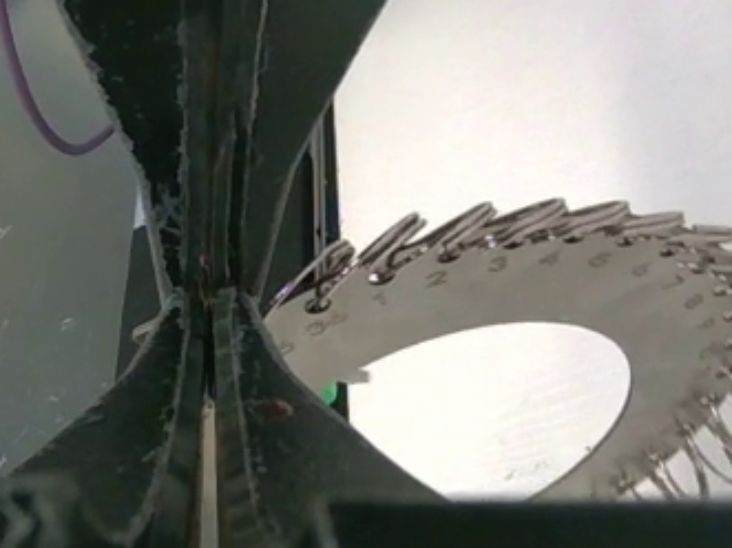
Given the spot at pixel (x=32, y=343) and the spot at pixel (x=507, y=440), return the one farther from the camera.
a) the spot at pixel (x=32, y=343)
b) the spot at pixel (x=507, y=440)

a

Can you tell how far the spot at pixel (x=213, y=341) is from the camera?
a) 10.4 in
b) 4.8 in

b

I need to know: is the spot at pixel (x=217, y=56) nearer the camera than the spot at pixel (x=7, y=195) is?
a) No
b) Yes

b

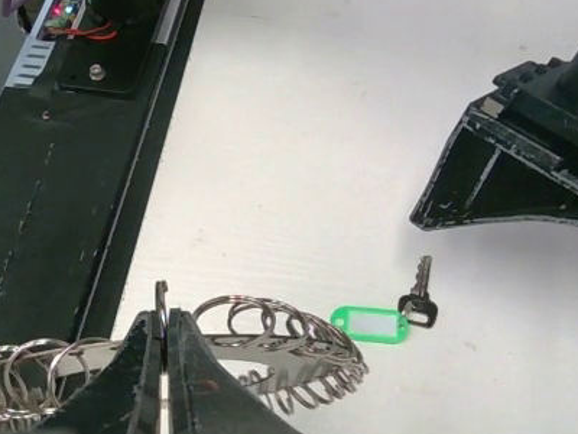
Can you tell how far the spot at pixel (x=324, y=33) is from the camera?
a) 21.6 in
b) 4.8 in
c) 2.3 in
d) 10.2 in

a

